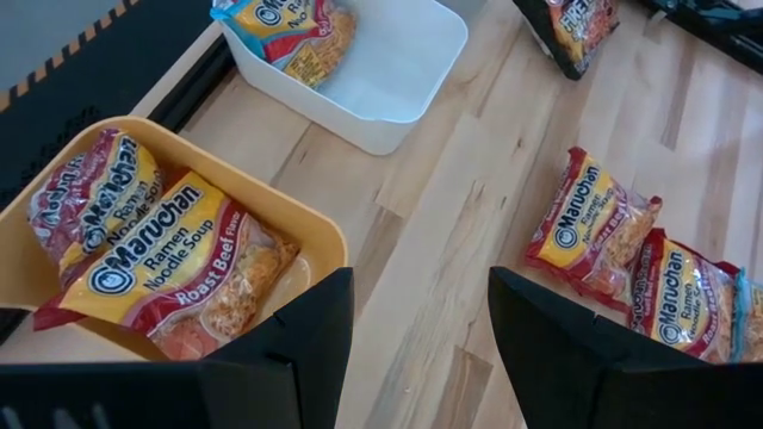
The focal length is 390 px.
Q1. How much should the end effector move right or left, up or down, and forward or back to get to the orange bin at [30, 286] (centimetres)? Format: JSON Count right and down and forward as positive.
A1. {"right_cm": -24.4, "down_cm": 7.3, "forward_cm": 12.3}

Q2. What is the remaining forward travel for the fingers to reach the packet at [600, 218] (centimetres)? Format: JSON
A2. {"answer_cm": 26.4}

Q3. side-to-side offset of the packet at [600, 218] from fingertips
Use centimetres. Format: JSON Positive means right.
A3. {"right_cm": 20.4}

